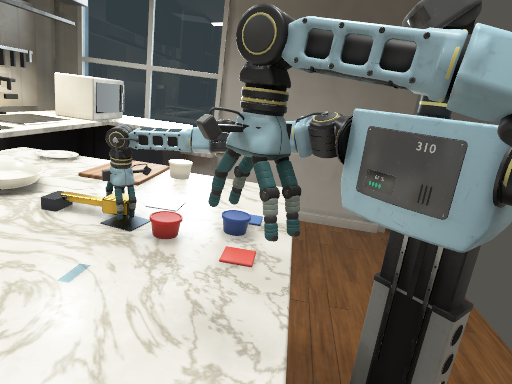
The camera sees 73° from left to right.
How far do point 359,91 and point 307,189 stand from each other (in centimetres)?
119.7

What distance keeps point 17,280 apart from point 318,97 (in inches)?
136.05

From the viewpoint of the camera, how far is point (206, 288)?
742 mm

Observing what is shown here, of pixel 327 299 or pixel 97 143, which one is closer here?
pixel 327 299

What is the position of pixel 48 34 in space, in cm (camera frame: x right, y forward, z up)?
(-227.5, 378.4, 172.7)

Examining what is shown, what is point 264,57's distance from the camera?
0.391 meters

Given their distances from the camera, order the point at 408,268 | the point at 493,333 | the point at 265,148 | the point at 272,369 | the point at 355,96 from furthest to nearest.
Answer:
1. the point at 355,96
2. the point at 493,333
3. the point at 408,268
4. the point at 272,369
5. the point at 265,148

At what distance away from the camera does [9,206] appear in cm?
102.8

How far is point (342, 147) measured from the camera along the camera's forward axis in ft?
2.587

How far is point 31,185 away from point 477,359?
249.1cm

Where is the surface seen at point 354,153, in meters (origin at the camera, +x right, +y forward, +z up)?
(0.218, 0.765, 0.085)

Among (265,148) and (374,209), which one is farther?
(374,209)

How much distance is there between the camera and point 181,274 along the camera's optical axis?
2.572 ft

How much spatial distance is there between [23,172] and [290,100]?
9.567 ft

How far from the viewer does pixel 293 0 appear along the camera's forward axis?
350.9 centimetres

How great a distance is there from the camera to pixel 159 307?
0.658 metres

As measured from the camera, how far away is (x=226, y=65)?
12.289ft

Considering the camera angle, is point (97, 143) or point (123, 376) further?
point (97, 143)

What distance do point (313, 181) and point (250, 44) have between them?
3623 millimetres

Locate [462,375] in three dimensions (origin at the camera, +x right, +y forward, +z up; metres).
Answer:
(1.141, 1.906, -1.014)

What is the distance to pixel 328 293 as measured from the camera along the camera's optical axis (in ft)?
8.380

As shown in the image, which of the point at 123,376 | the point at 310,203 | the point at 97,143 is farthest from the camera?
the point at 310,203

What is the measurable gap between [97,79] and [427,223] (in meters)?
3.189
